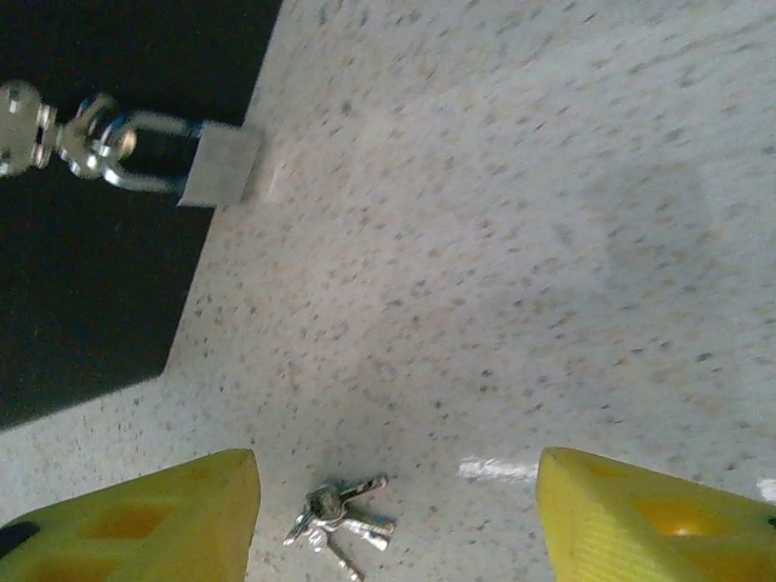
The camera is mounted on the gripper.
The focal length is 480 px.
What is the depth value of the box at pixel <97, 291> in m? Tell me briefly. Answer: It's 0.167 metres away.
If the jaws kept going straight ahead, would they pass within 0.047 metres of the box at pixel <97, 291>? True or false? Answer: False.
